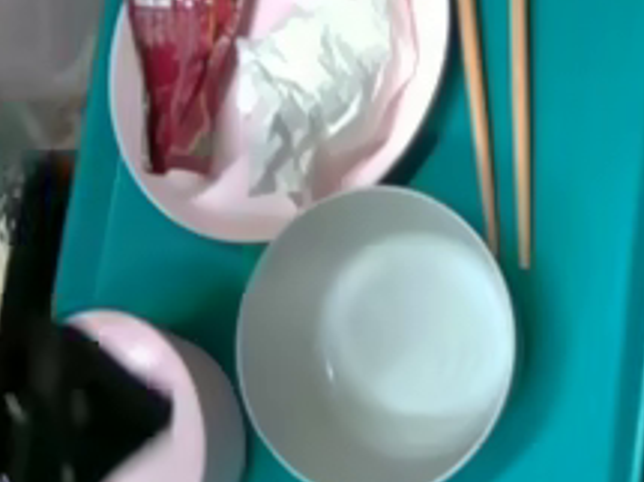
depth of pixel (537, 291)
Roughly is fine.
391 mm
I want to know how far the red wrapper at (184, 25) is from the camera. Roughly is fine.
476 mm
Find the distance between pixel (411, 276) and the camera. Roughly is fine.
416 mm
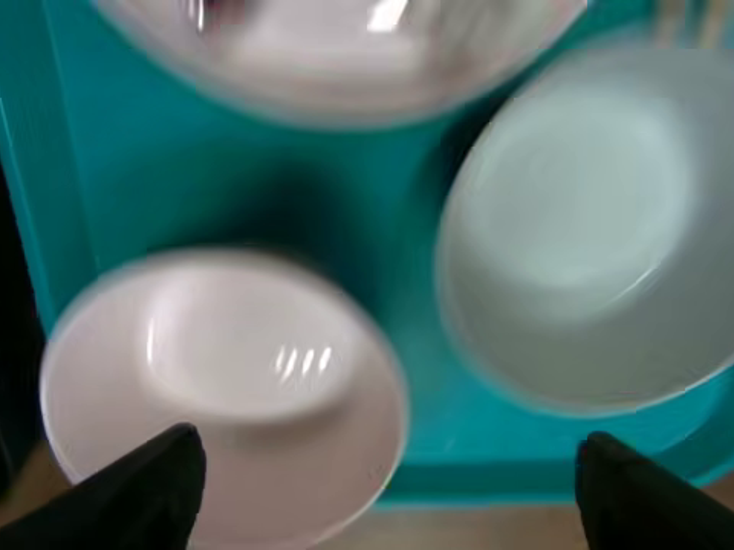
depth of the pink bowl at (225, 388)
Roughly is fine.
213 mm
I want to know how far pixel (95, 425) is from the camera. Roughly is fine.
180 mm
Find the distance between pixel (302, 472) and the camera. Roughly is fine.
205 mm
